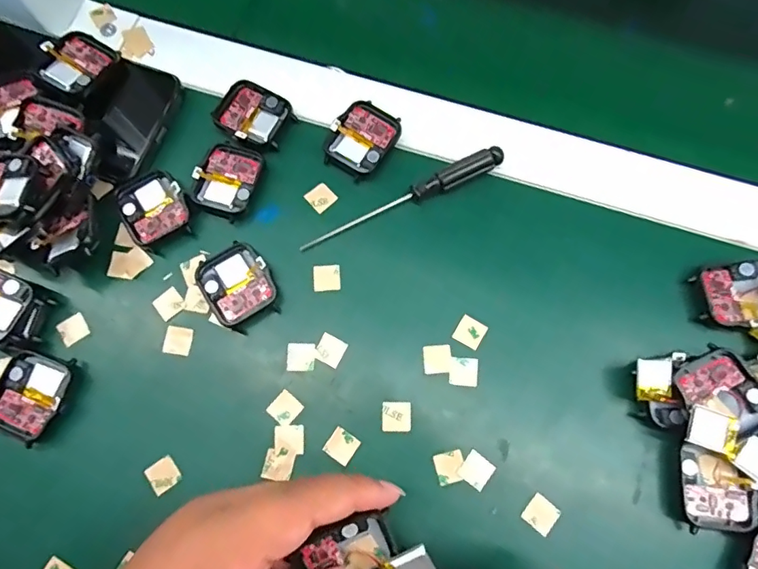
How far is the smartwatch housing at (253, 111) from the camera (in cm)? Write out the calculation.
Opposite edges: (212, 112), (278, 149)
Real span across the view ≈ 4.8 cm
Span in the image = √((278 - 212)² + (149 - 112)²) = 76 px
Focal length ≈ 500 px
Distance = focal length · real span / span in the image = 500 · 4.8 / 76 = 31.6 cm
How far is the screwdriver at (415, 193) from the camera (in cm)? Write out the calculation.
Opposite edges: (300, 249), (503, 151)
Real span across the view ≈ 13.5 cm
Span in the image = √((503 - 300)² + (249 - 151)²) = 225 px
Distance = focal length · real span / span in the image = 500 · 13.5 / 225 = 30.0 cm
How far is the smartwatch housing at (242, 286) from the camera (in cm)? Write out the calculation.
Opposite edges: (237, 241), (277, 312)
Real span across the view ≈ 4.7 cm
Span in the image = √((277 - 237)² + (312 - 241)²) = 81 px
Distance = focal length · real span / span in the image = 500 · 4.7 / 81 = 29.0 cm
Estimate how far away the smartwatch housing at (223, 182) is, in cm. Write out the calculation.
Opposite edges: (240, 147), (212, 213)
Real span across the view ≈ 4.3 cm
Span in the image = √((240 - 212)² + (213 - 147)²) = 72 px
Distance = focal length · real span / span in the image = 500 · 4.3 / 72 = 29.9 cm
